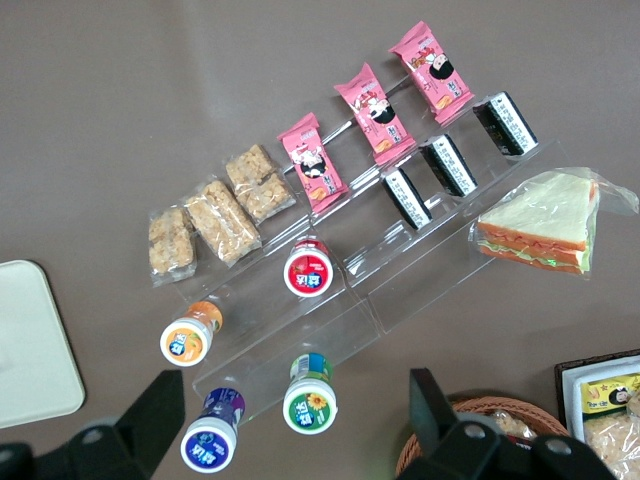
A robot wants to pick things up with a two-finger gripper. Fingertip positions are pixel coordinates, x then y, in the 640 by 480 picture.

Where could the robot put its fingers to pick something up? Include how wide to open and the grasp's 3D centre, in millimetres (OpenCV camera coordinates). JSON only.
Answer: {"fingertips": [[291, 175], [334, 154]], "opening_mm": 67, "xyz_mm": [-16, -107, 544]}

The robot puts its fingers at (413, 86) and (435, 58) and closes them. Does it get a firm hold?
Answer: No

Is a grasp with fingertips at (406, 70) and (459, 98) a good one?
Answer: No

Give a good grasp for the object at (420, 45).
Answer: [[399, 89], [462, 74]]

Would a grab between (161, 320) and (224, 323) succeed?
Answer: Yes

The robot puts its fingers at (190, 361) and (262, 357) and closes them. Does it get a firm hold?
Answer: No

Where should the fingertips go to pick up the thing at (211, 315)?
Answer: [[168, 314], [216, 352]]

